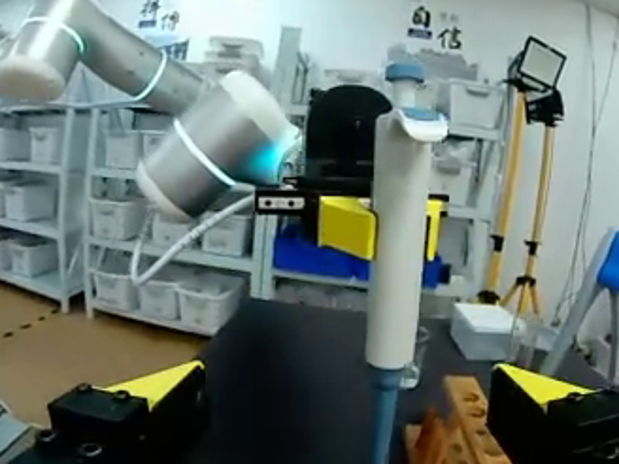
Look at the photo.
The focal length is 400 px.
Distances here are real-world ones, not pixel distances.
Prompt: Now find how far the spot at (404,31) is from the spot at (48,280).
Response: Around 3.04m.

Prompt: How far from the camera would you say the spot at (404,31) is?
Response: Around 2.31m.

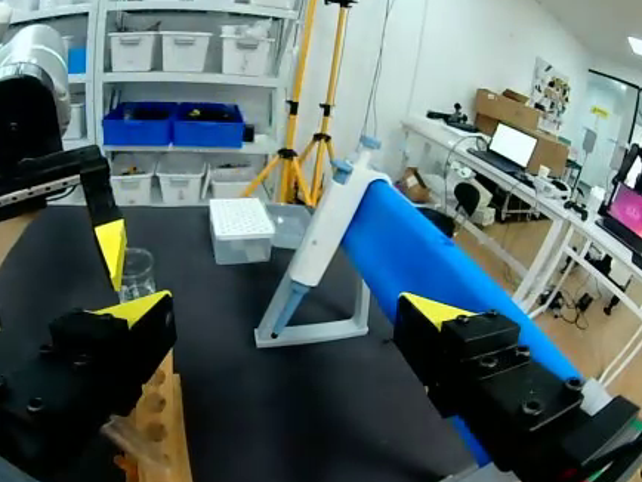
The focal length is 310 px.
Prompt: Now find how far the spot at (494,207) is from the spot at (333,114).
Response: Around 1.82m.

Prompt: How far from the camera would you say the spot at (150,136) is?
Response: Around 1.48m.

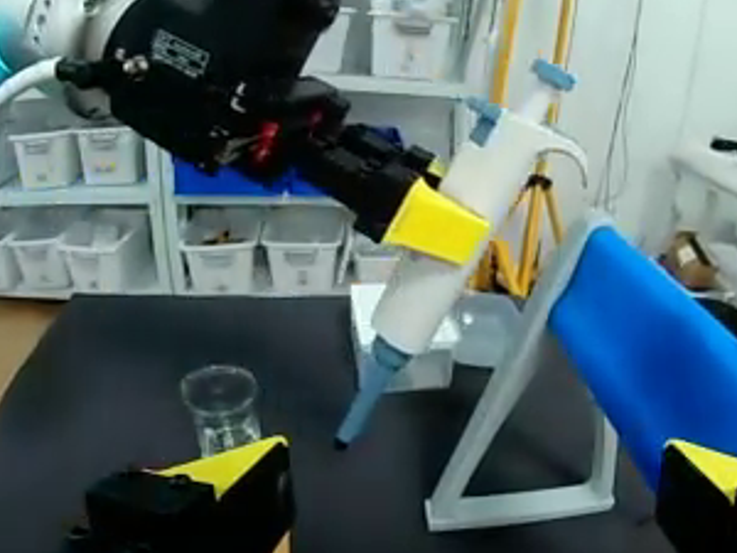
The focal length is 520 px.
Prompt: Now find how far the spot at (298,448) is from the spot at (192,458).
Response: Around 0.10m.

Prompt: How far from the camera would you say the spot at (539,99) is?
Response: Around 0.19m.

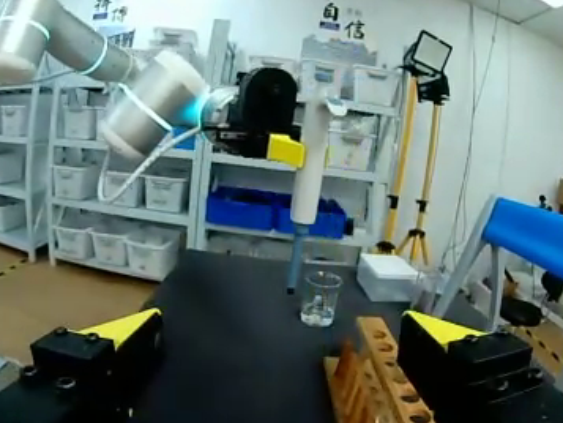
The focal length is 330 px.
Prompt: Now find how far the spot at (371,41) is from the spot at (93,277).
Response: Around 2.75m.

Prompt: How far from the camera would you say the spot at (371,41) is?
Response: Around 2.31m.

